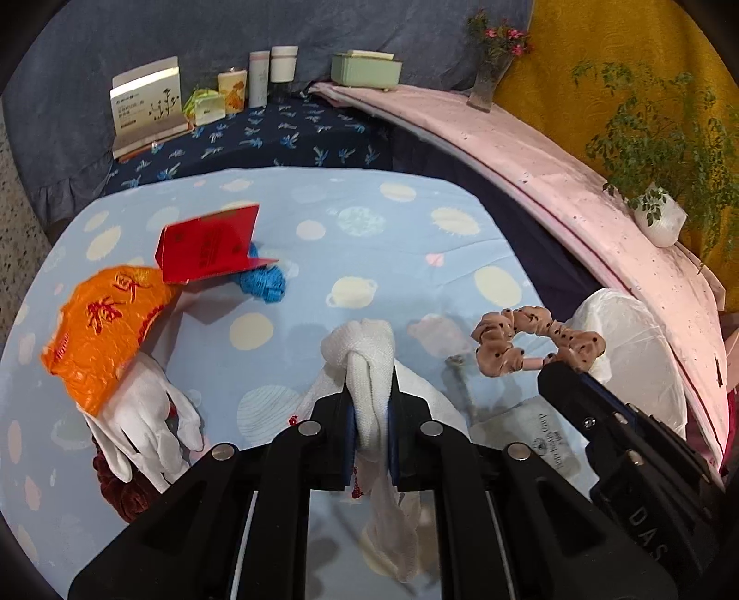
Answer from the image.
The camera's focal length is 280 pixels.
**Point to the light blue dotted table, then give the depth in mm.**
(323, 258), 256 mm

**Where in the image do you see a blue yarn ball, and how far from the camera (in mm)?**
(263, 281), 208 mm

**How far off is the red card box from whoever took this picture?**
Estimated at 191 mm.

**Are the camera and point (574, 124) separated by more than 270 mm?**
Yes

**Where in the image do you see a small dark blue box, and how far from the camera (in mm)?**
I can't tell, because I don't see any small dark blue box.

